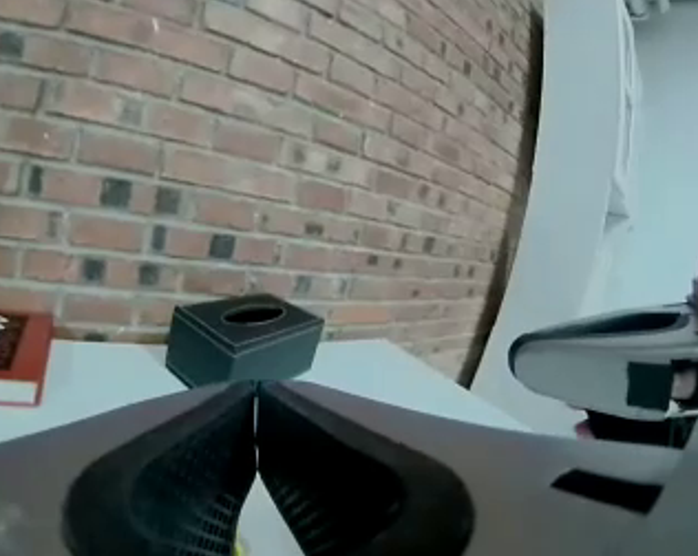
Q1. Distance from camera to point <38, 159>: does it exceed 12 cm? Write 1 for yes and 0 for no.
A1. 1

Q2. Depth reading at point <87, 272> in centimetres?
A2. It's about 36.9 cm away.

Q3. Is point <100, 23> more in the foreground than point <12, 376>? Write 1 for yes and 0 for no.
A3. 0

Q4. point <484, 232> or point <206, 292> nearer to camera
A4. It's point <206, 292>.

Q5. How far is point <87, 272> located from point <38, 159> in centimetres?
A5. That's roughly 17.2 cm.

